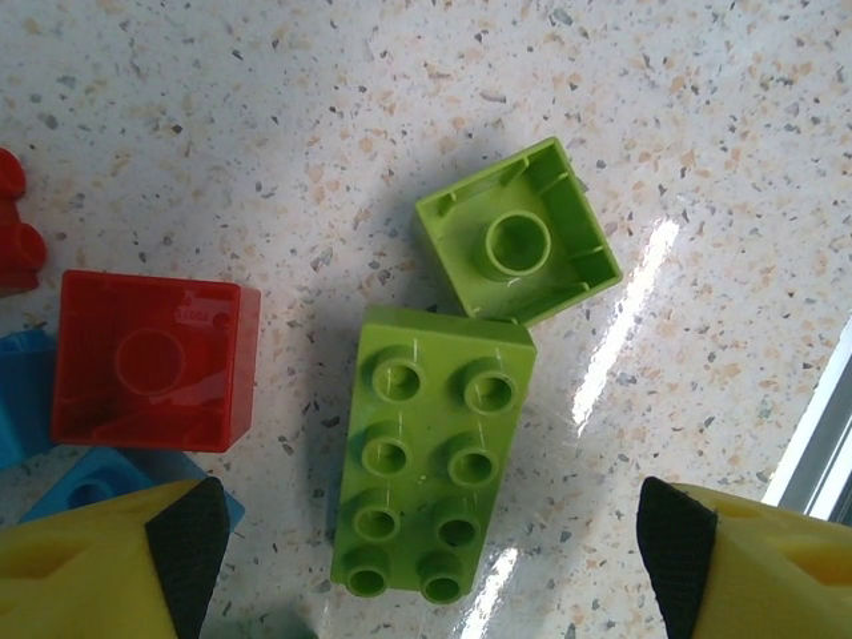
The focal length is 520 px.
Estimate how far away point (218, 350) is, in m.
0.10
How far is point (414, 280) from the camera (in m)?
0.12
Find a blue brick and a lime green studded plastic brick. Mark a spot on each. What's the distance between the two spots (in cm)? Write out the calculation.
Blue brick: pixel (28, 352), depth ≈ 9.6 cm
Lime green studded plastic brick: pixel (442, 380), depth ≈ 9.3 cm
Gap across the image ≈ 7.8 cm
Depth gap = 9.6 - 9.3 = 0.3 cm
Total distance = √(gap across the image² + depth gap²) = √(7.8² + 0.3²) = 7.8 cm
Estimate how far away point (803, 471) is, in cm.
13.2
